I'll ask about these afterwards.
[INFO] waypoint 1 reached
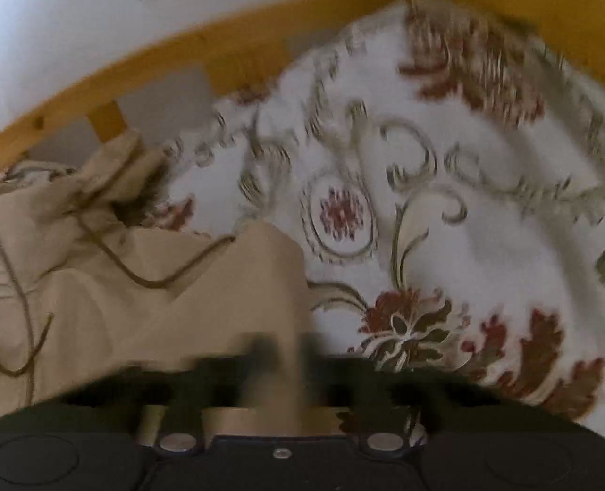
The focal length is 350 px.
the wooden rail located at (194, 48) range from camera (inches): 17.3
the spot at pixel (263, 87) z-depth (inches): 17.7
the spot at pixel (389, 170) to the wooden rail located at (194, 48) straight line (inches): 14.3
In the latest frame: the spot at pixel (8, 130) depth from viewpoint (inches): 16.7
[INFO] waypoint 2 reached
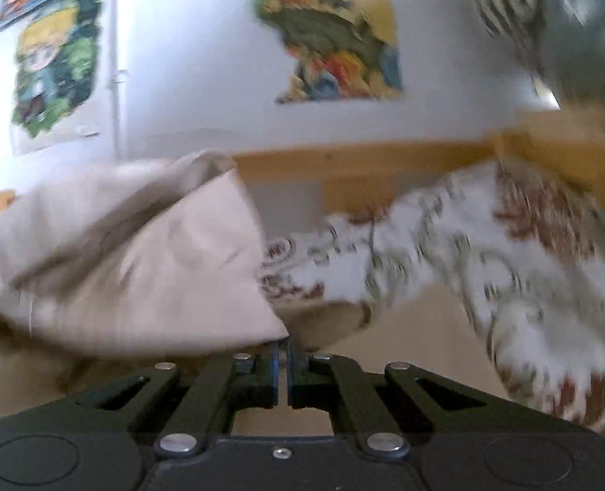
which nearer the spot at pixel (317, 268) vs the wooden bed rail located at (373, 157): spot at pixel (317, 268)
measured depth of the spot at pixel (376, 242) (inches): 17.5
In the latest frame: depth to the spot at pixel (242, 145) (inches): 24.6
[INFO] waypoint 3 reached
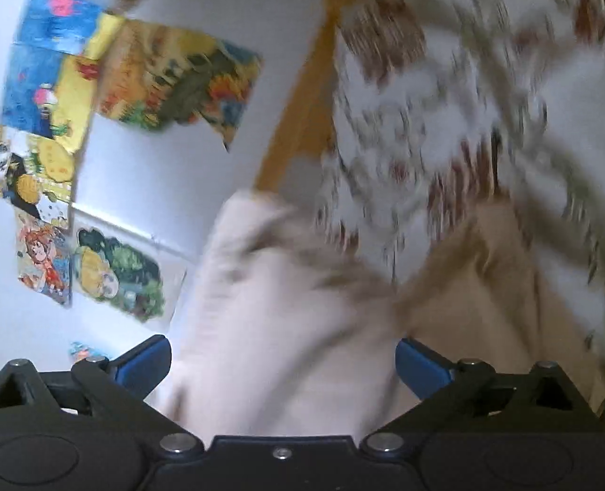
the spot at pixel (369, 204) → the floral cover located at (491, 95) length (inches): 11.5
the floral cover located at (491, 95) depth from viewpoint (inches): 9.3
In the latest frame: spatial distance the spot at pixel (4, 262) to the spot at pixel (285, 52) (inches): 47.1
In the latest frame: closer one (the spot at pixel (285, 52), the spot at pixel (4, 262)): spot at pixel (285, 52)
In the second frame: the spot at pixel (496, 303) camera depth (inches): 11.6
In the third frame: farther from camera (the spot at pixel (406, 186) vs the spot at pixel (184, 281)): spot at pixel (184, 281)
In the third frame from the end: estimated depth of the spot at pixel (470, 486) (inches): 1.6
